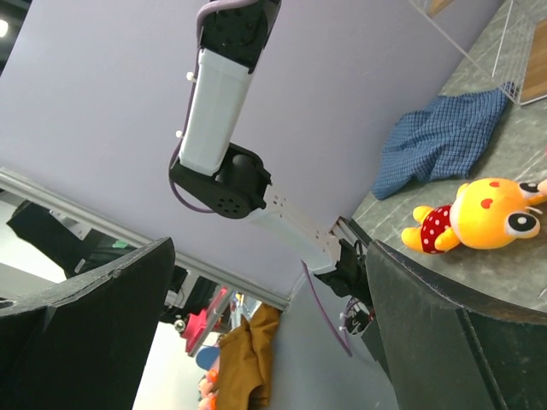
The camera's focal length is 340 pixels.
depth to the surface at <108, 365> ... 9.4 centimeters.
depth to the surface at <32, 24> ... 69.2 centimeters.
depth to the surface at <274, 223> ... 53.3 centimeters.
depth to the surface at <489, 53> ... 73.7 centimeters.
depth to the surface at <459, 378> ... 7.0 centimeters.
